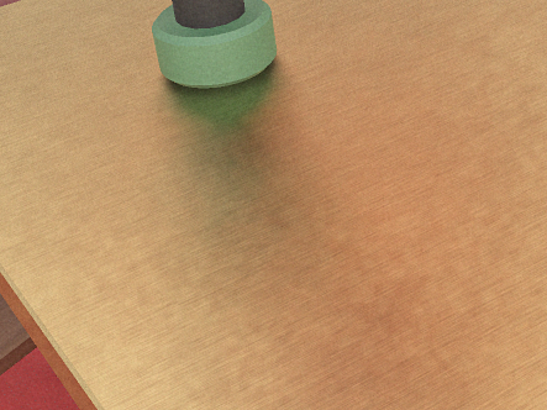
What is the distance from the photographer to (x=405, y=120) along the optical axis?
0.641m

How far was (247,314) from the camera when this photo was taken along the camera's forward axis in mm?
515

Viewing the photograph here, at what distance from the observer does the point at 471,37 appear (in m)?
0.718

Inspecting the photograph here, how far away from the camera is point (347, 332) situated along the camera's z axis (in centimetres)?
49.5

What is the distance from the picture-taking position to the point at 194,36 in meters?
0.690

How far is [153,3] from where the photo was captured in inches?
32.84

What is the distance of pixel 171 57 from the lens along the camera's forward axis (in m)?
0.702
